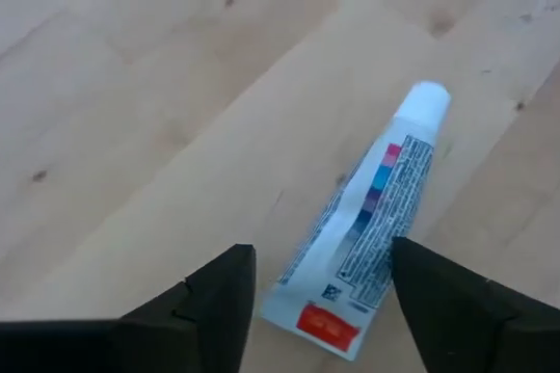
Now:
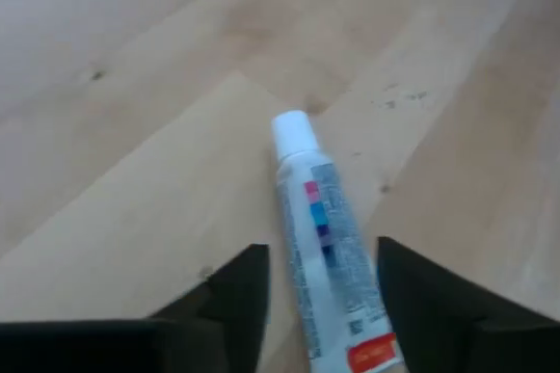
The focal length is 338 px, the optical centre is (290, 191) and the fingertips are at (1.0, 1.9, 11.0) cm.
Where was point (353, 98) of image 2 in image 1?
[483, 13]
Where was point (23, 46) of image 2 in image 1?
out of view
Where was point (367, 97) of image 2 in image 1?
[499, 12]
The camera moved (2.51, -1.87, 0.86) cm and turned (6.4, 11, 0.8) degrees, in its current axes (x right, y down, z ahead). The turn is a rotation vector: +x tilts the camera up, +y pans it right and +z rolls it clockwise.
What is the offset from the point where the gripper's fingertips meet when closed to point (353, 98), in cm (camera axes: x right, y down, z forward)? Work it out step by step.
Match in image 1: (483, 13)
Lens distortion: small
Corrected for the turn = (483, 13) rotated by (-6.4, -11, -0.8) degrees = (396, 69)
Disparity in x = 396 - 353 = 43 px
Pixels from centre = 396 - 290 = 106 px
Depth = (focal length * move right - pixels from centre * move ahead) / disparity = (338 * 2.51 - 106 * 0.86) / 43 = (848.38 - 91.16) / 43 = 757.22 / 43 = 17.6 cm
Right of the camera = (x - centre x) * depth / focal length = (353 - 290) * 17.6 / 338 = 3.3 cm
Down from the camera = (y - centre y) * depth / focal length = (98 - 191) * 17.6 / 338 = -4.8 cm
From the fingertips = (right, down, depth) - fingertips = (3.3, -4.8, 17.6) - (1.0, 1.9, 11.0) = (2.3, -6.7, 6.6) cm
Would closing now pinch that exact spot? no
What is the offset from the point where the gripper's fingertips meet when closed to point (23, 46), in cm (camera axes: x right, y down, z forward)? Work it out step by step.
Match in image 1: out of view, so can't triangulate
Depth ≈ 14.9 cm
Right of the camera ≈ -12.0 cm
Down from the camera ≈ -6.5 cm
From the fingertips = (right, down, depth) - fingertips = (-12.0, -6.5, 14.9) - (1.0, 1.9, 11.0) = (-13.0, -8.4, 3.9) cm
Would closing now pinch that exact spot? no
